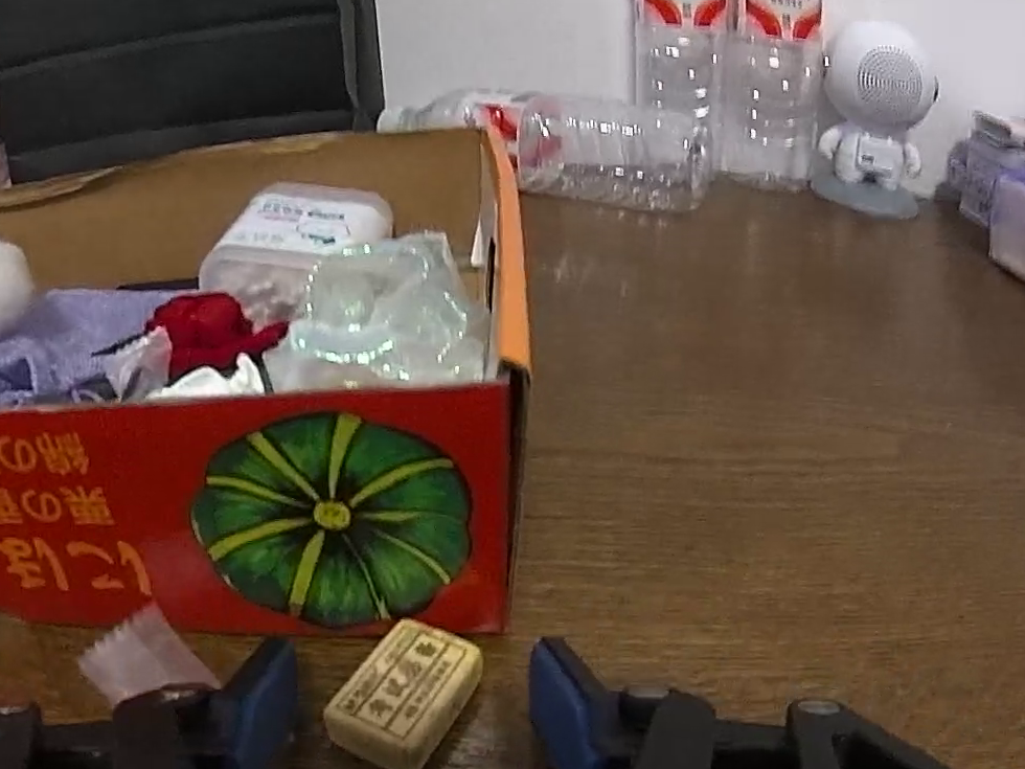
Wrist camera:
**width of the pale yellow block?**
2.3 centimetres

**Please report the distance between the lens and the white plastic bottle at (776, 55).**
41.0 centimetres

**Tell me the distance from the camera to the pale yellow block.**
15.7 centimetres

